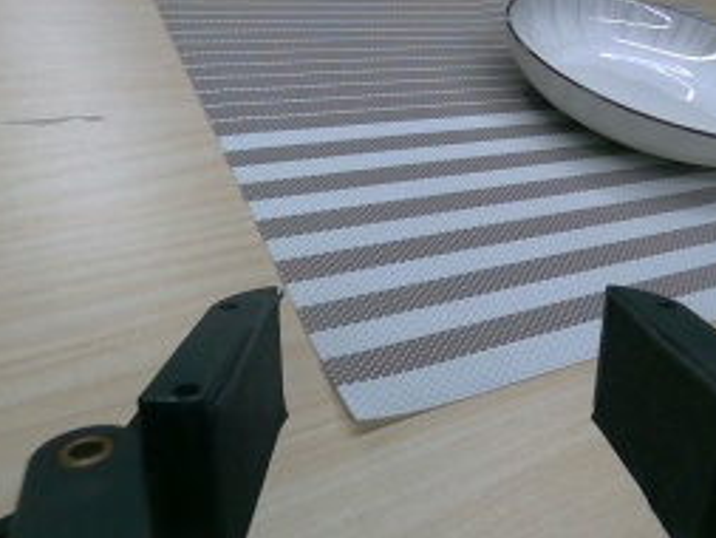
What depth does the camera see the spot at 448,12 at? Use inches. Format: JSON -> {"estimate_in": 16.3}
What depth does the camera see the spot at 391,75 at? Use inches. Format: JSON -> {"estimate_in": 13.1}
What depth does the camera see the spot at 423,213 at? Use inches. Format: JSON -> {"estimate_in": 9.7}
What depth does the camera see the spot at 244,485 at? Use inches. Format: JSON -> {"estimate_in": 3.2}
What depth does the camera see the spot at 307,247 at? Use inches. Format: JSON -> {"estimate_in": 8.7}
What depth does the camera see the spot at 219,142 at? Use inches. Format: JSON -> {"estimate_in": 10.3}
